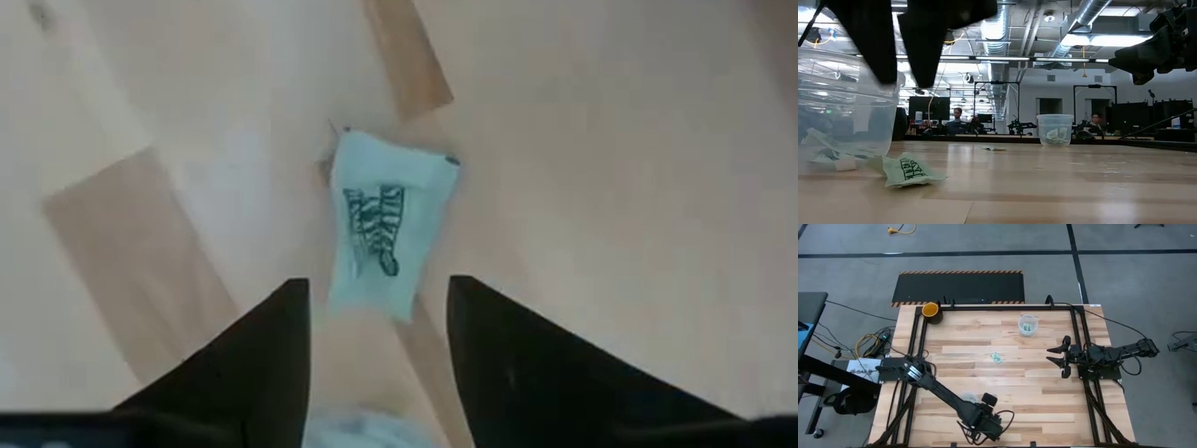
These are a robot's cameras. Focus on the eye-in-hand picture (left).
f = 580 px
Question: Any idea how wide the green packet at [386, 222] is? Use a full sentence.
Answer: The span of the green packet at [386, 222] from edge to edge is 29 mm.

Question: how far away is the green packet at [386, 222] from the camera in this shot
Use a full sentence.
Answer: The distance between the camera and the green packet at [386, 222] comes out to 164 mm.

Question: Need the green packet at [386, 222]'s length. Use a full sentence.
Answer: A ruler laid along the green packet at [386, 222] would read about 49 mm.

